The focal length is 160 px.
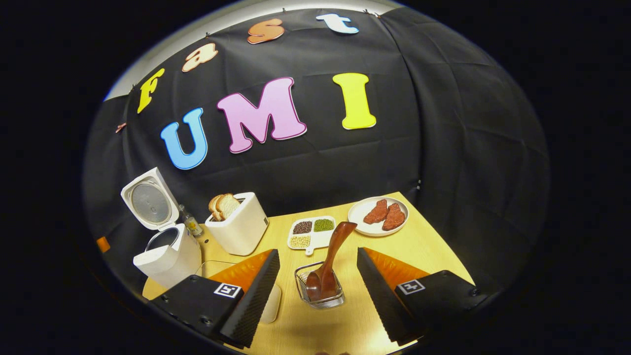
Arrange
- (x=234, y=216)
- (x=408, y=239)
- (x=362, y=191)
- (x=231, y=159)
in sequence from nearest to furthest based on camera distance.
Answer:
(x=408, y=239) → (x=234, y=216) → (x=231, y=159) → (x=362, y=191)

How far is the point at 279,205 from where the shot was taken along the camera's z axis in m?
0.750

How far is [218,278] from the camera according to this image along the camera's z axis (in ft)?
0.240

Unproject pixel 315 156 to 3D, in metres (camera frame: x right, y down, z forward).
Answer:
(-0.007, -0.124, 0.677)

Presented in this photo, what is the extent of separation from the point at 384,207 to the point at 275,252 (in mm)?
458

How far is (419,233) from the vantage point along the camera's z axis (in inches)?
14.22

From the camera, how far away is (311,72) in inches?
21.13

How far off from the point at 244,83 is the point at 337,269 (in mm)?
846

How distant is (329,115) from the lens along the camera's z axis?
0.618 metres

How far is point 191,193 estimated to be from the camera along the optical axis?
66.3cm

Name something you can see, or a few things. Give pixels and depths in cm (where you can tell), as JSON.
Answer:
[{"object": "wooden spoon", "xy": [327, 266], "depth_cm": 23.6}, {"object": "toaster", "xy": [238, 224], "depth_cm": 41.7}, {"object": "plate", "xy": [378, 216], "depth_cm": 47.3}, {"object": "small bottle", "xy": [191, 226], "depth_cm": 53.0}, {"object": "chopstick holder", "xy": [321, 303]}, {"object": "white tray", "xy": [311, 233], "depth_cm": 47.9}]

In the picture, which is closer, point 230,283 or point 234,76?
point 230,283

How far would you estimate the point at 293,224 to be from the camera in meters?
0.547

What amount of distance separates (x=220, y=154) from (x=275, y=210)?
41.1cm

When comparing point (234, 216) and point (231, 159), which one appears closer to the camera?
point (234, 216)

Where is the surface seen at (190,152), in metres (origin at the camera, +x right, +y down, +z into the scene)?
(-0.627, -0.162, 0.585)

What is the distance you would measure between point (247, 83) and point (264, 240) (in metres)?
0.735

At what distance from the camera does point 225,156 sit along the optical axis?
629mm
